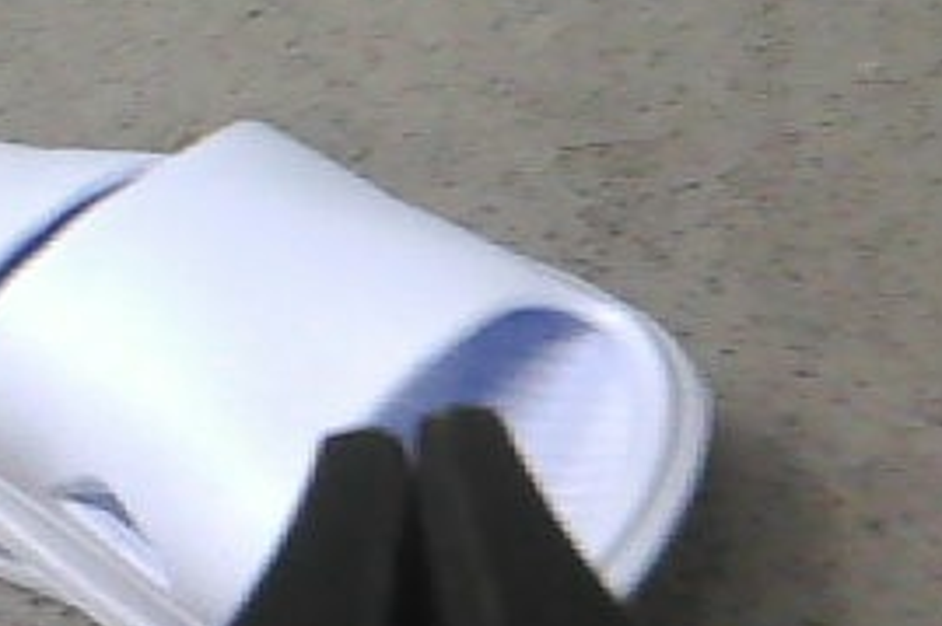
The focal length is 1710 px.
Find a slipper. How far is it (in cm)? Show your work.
Location: (64, 365)
Edge pixels: (57, 596), (276, 130)
Span in pixels = √((276 - 57)² + (596 - 130)²) = 515 px
Real span ≈ 9.7 cm
Distance from the camera = focal length × real span / span in pixels = 1710 × 9.7 / 515 = 32.2 cm
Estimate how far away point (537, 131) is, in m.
0.449
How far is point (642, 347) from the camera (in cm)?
29.3
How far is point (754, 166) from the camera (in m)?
0.423
